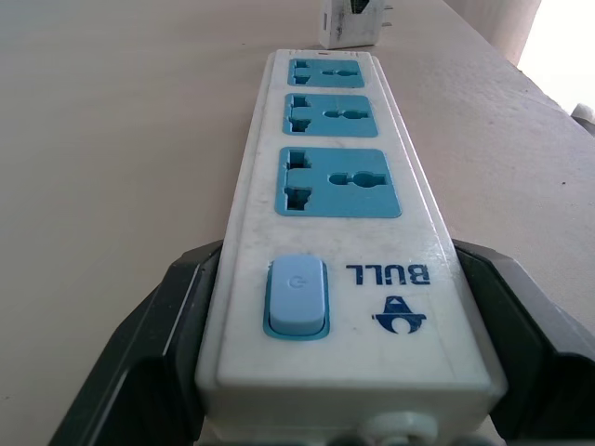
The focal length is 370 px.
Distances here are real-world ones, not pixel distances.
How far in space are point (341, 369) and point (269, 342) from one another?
1.4 cm

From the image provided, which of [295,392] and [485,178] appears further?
[485,178]

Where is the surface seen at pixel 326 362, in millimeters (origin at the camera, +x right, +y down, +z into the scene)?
(5, 25, 66)

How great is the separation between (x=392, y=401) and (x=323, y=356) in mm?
15

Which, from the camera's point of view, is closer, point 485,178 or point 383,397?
point 383,397

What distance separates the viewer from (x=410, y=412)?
0.220 ft

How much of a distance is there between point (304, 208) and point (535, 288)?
0.055 metres

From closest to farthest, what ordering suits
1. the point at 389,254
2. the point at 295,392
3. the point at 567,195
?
the point at 295,392 < the point at 389,254 < the point at 567,195

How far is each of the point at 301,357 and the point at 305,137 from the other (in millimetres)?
80

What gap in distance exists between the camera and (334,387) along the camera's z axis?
0.208 ft

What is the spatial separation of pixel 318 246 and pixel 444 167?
113 millimetres

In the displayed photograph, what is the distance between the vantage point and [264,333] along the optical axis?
0.228 ft

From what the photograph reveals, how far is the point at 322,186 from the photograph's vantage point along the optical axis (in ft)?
0.344

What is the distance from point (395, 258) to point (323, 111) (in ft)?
0.247

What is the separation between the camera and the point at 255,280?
3.09 inches

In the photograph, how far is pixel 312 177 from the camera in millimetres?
108

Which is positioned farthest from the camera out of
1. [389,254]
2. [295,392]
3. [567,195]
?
[567,195]

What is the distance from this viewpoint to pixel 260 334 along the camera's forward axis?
69 mm

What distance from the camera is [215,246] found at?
0.304ft

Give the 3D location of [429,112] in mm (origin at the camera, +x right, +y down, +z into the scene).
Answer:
(76, -65, 211)

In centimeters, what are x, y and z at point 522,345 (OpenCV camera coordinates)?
(3.9, 2.1, 6.3)

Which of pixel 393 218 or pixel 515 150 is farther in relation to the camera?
pixel 515 150

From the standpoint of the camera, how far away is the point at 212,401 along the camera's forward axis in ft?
0.214
